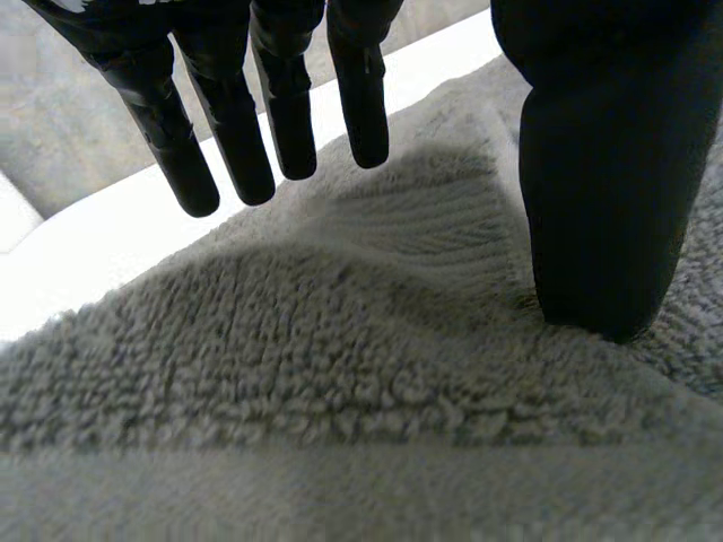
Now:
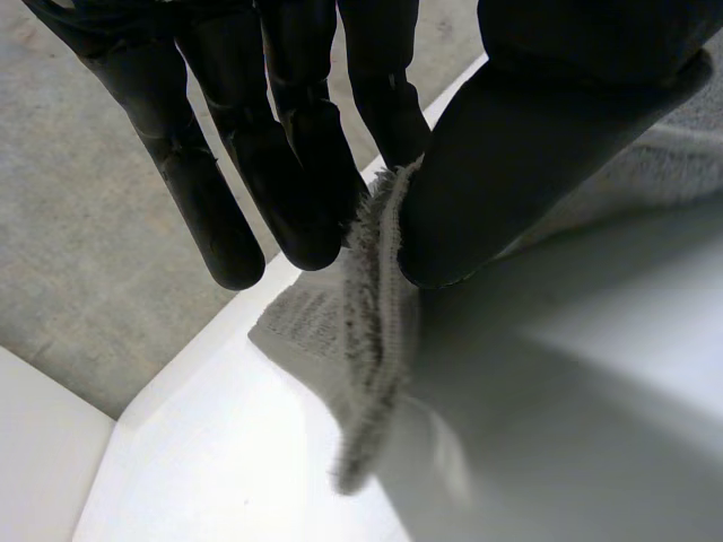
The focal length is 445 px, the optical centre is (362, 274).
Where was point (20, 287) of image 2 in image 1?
out of view
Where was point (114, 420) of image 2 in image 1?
[44, 219]
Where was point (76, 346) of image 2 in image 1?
[18, 125]
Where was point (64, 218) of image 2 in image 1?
out of view
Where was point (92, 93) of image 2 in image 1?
out of view
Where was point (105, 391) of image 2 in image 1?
[41, 186]
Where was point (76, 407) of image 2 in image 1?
[2, 189]
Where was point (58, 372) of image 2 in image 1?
out of view
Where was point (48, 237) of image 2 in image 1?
out of view
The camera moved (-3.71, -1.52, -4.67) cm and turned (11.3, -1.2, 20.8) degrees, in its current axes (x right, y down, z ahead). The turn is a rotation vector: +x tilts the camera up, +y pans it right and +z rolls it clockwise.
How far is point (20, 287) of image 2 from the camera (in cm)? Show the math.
Match in image 1: out of view, so can't triangulate
Depth by eye ≈ 58.5 cm
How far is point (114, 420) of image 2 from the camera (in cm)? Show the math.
Match in image 1: (44, 219)
Lens distortion: small
Corrected for the turn = (44, 219) rotated by (-11.3, 1.2, -20.8) degrees = (68, 421)
Parallax in x = 68 - 114 = -46 px
Pixels from centre = 68 - 362 = -294 px
Depth = (focal length × move right - pixels from centre × move ahead) / parallax = (445 × (-3.71) - (-294) × (-4.67)) / (-46) = (-1650.95 - 1372.98) / (-46) = -3023.93 / (-46) = 65.7 cm
